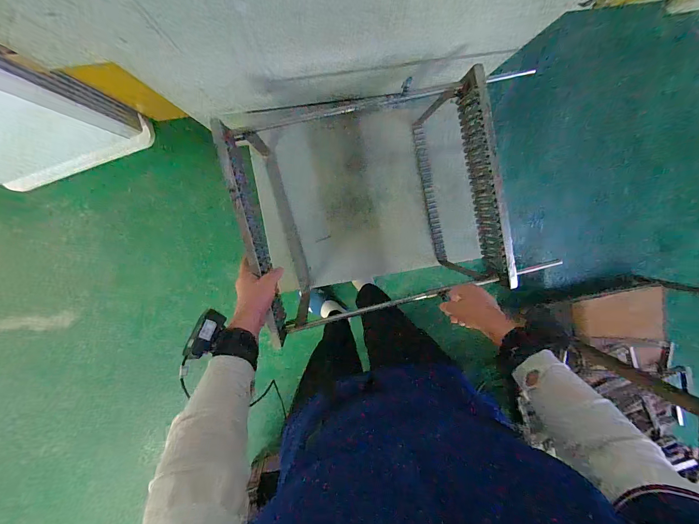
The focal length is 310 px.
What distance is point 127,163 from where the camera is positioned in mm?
1187

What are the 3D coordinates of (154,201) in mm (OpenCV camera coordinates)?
(-786, -247, 1266)

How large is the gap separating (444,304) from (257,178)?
20.55 inches

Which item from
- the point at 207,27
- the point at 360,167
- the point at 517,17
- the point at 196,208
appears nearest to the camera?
the point at 207,27

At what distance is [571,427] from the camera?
14.17 inches

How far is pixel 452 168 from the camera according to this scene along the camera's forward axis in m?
0.848

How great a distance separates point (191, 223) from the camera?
1327mm

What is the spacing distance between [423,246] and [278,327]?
1.434ft

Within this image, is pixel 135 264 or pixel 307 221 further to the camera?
pixel 135 264

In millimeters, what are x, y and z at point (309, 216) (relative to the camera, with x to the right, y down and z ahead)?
(-103, -121, 809)

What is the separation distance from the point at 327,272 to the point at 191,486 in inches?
22.28

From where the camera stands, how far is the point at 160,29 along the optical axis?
405 mm

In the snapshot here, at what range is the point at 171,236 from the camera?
4.314ft

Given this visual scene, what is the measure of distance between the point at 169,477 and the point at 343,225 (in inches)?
24.43

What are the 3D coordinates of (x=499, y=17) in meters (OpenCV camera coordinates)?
(0.261, -0.425, 0.537)

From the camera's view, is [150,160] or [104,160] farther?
[150,160]

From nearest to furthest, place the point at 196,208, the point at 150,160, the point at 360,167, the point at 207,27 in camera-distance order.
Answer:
the point at 207,27 → the point at 360,167 → the point at 150,160 → the point at 196,208

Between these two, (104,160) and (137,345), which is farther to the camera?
(137,345)

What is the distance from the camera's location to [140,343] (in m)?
1.268

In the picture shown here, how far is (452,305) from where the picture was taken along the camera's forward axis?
23.28 inches

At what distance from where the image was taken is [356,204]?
2.682 ft

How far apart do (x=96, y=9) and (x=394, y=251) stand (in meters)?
0.679

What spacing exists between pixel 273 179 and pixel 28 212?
945 mm
